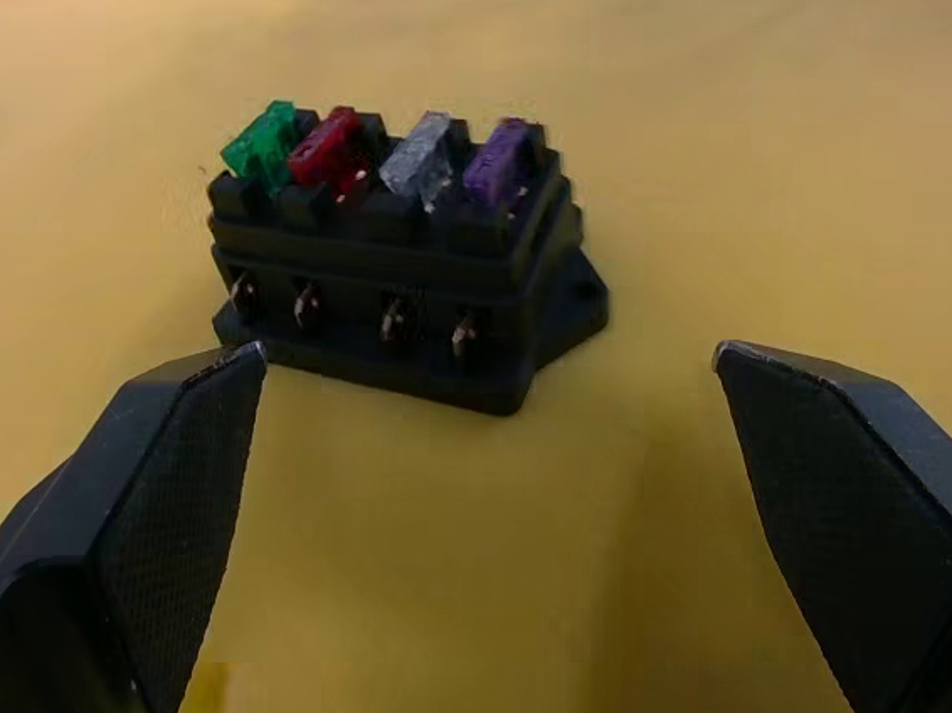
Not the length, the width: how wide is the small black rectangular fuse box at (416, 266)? 5.1 cm
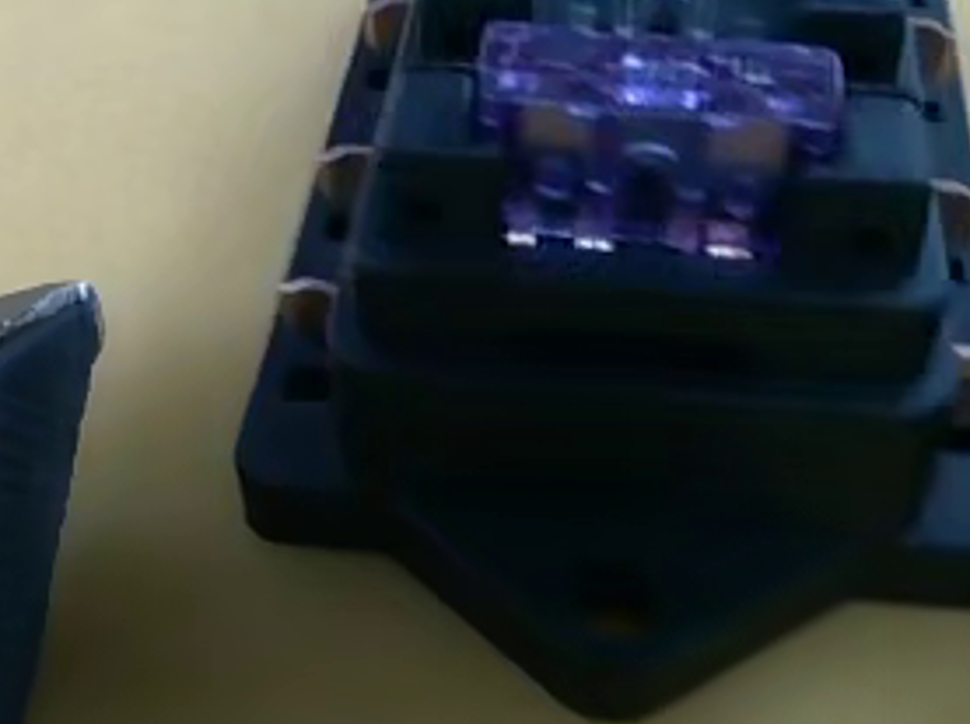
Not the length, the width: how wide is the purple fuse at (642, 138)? 1.3 cm
